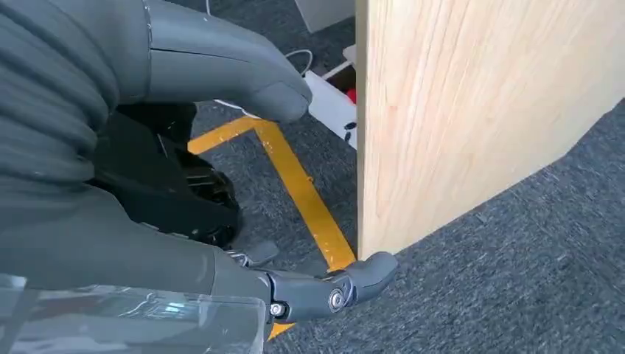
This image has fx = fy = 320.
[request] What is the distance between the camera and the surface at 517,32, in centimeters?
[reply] 28.1 centimeters
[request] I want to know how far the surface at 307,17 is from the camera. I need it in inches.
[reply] 43.2 inches
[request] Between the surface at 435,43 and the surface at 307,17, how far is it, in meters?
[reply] 0.978 meters
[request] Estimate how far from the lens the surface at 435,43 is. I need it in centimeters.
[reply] 24.1 centimeters
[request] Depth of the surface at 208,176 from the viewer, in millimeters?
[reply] 325 millimeters
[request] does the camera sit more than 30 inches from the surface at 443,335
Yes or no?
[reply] no
